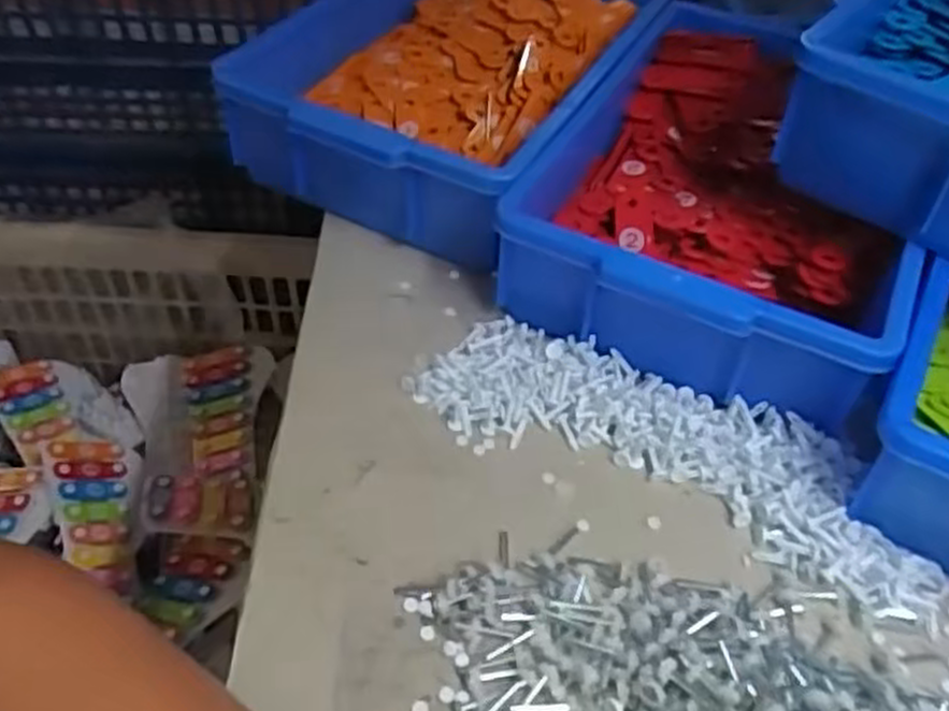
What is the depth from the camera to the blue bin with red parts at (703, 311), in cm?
63.0
